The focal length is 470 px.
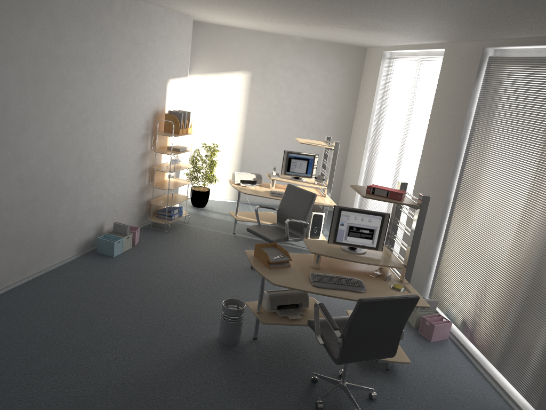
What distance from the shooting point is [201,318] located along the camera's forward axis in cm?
465

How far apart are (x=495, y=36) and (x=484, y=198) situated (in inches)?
60.6

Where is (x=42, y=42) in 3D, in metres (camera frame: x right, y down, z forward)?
(-2.17, -1.52, 4.45)

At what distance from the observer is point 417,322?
502 centimetres

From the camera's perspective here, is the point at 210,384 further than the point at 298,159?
No

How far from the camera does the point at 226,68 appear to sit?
799 cm

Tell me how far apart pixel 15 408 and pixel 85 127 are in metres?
3.05

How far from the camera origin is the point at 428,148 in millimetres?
5788

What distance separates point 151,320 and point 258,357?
111 centimetres

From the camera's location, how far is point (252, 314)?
4.85m

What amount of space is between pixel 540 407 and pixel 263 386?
2.18m

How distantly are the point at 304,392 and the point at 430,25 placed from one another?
3371 mm

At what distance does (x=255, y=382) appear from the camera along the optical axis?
150 inches

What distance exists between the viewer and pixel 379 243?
14.5ft

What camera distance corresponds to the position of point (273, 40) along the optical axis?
798 centimetres

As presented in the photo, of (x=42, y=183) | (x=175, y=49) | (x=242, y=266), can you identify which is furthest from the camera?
(x=175, y=49)

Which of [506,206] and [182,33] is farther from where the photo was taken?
[182,33]

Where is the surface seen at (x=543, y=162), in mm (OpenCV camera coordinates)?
(2282, -358, 3988)

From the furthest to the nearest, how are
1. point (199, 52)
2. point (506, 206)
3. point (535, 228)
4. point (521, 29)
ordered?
point (199, 52), point (506, 206), point (535, 228), point (521, 29)

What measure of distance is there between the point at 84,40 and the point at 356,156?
4870mm

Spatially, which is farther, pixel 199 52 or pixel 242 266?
pixel 199 52

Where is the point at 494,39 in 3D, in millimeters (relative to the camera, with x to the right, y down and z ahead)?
(2144, -1606, 4587)

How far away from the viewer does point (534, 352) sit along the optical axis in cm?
390
